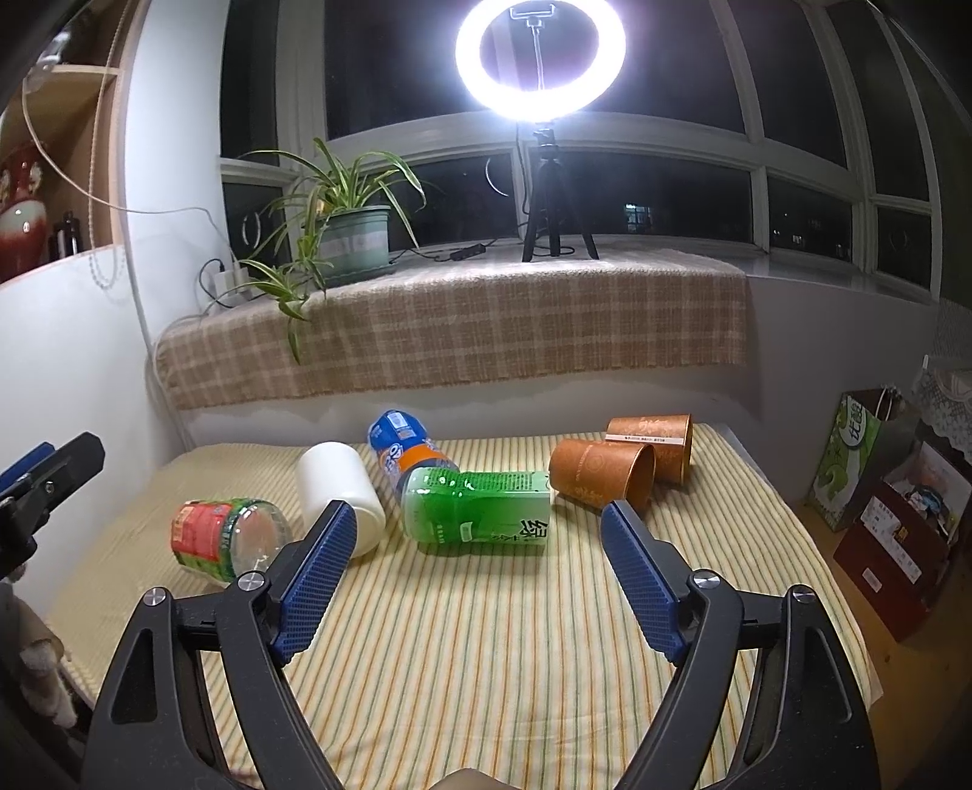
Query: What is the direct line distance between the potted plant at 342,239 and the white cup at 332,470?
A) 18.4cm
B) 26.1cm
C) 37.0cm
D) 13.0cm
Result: C
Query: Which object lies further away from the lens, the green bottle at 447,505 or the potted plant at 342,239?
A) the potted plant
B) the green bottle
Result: A
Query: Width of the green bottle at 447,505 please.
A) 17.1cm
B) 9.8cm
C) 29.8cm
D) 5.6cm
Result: D
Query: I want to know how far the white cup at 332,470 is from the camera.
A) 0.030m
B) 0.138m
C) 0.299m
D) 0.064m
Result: C
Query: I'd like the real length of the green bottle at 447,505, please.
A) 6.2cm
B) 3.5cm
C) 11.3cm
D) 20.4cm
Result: C
